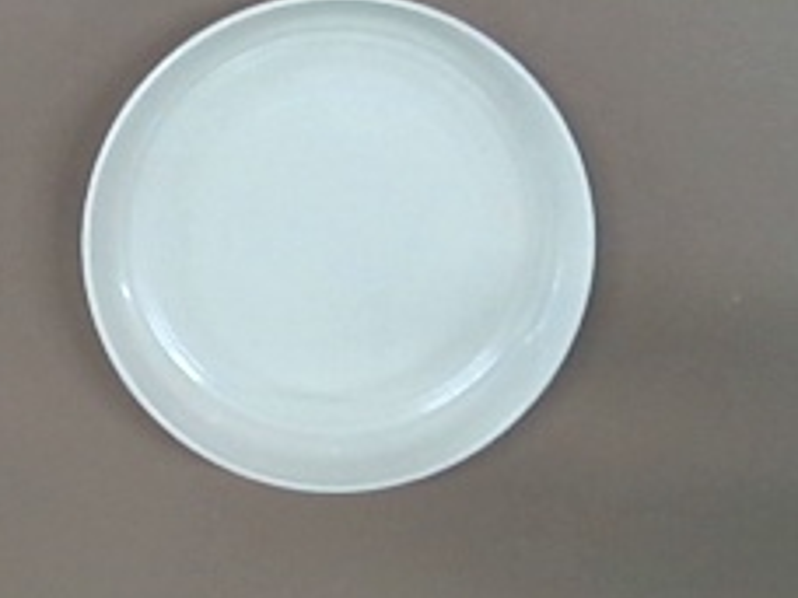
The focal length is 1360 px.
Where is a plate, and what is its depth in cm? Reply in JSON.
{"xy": [341, 211], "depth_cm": 54.3}
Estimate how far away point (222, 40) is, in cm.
51.6
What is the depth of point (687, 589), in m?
0.572
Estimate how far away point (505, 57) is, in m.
0.511
